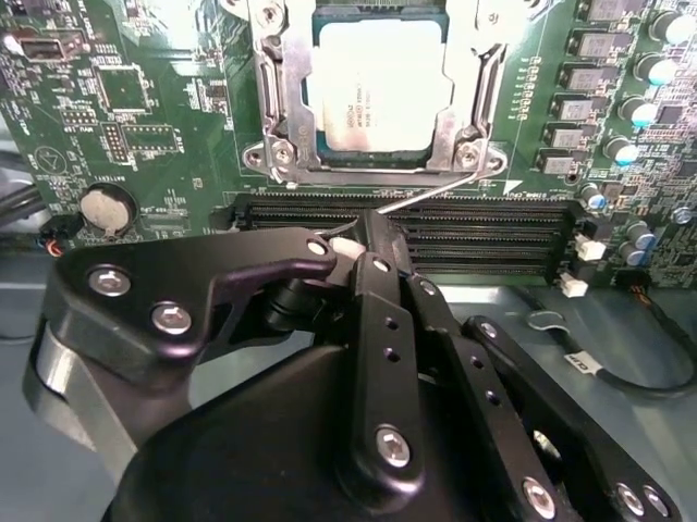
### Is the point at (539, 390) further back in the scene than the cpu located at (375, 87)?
no

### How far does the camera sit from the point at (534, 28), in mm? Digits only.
141

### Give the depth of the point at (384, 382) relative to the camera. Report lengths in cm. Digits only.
7.4

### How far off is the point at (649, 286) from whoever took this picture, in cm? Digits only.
20.6

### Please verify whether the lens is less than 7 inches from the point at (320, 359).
yes

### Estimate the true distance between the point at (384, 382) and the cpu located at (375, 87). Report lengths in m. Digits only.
0.107

